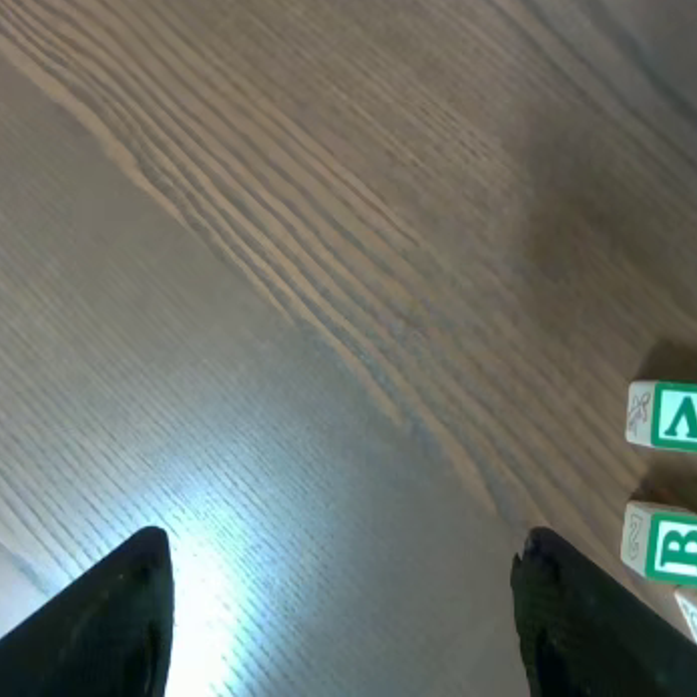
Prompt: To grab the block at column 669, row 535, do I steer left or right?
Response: right

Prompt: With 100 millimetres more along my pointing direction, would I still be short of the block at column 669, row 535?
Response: yes

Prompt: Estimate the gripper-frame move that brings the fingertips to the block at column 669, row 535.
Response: 150 millimetres right; 137 millimetres down; 153 millimetres forward

